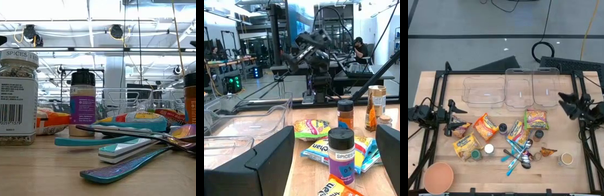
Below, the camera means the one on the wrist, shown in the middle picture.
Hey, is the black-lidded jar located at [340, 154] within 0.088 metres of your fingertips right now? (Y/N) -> N
